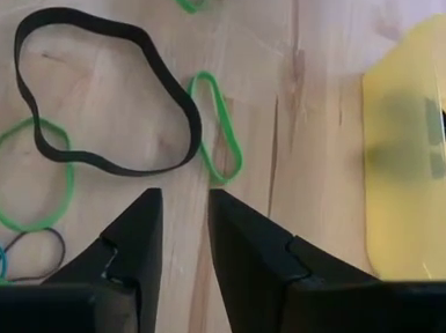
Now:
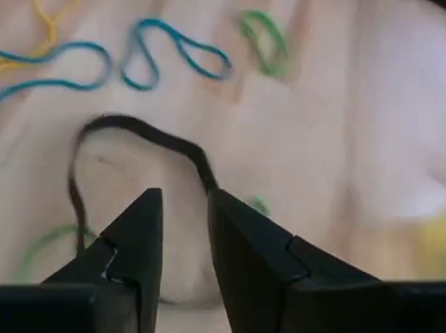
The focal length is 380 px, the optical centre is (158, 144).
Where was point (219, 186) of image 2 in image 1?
[167, 65]
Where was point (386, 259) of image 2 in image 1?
[334, 113]
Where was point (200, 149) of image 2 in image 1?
[144, 33]
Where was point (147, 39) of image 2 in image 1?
out of view
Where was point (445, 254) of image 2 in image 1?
[384, 97]
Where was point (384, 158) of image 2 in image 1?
[330, 18]
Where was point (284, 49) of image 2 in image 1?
out of view
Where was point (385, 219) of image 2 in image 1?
[331, 75]
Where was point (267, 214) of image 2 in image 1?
[217, 86]
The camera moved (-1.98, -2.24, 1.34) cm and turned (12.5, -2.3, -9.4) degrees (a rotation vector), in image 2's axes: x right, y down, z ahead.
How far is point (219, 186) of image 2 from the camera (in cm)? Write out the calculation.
Same point in image 1: (167, 65)
Lens distortion: small
Without the rotation = (167, 65) rotated by (-12.5, 2.3, 9.4) degrees = (188, 152)
Shift in y = 152 - 186 = -34 px
Pixels from centre = 152 - 144 = 8 px
Depth = (focal length × move down - pixels from centre × move ahead) / shift = (380 × (-2.24) - 8 × 1.34) / (-34) = (-851.2 - 10.72) / (-34) = -861.92 / (-34) = 25.4 cm
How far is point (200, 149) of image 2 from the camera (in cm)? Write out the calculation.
Same point in image 1: (144, 33)
Lens distortion: small
Without the rotation = (144, 33) rotated by (-12.5, 2.3, 9.4) degrees = (170, 119)
Shift in x = 170 - 200 = -30 px
Pixels from centre = 170 - 158 = 12 px
Depth = (focal length × move right - pixels from centre × move ahead) / shift = (380 × (-1.98) - 12 × 1.34) / (-30) = (-752.4 - 16.08) / (-30) = -768.48 / (-30) = 25.6 cm
